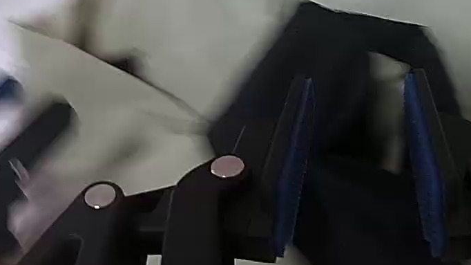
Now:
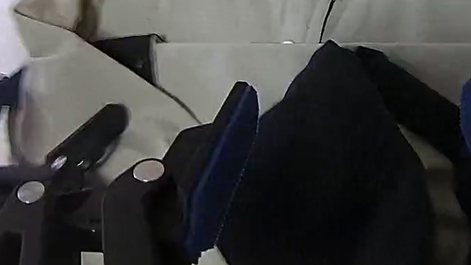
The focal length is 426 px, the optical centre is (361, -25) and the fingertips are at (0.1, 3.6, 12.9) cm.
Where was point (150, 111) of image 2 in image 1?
[142, 105]
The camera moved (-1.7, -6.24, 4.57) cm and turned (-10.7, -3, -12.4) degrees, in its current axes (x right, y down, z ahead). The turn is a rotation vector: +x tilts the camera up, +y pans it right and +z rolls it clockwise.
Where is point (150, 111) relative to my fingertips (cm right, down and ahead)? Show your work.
Same point in image 1: (142, 105)
Lens distortion: noticeable, but triangulation still works here
Corrected for the turn = (142, 105) rotated by (10.7, 3, 12.4) degrees = (162, -24)
Disparity in y = -24 - 111 = -135 px
Pixels from centre = -24 - (-25) = 1 px
Depth = (focal length * move down - pixels from centre * move ahead) / disparity = (426 * (-6.24) - 1 * 4.57) / (-135) = (-2658.24 - 4.57) / (-135) = -2662.81 / (-135) = 19.7 cm
Right of the camera ~ -11.1 cm
Down from the camera ~ 7.1 cm
From the fingertips = (right, down, depth) - fingertips = (-11.1, 7.1, 19.7) - (0.1, 3.6, 12.9) = (-11.2, 3.5, 6.8) cm
Between the fingers? no
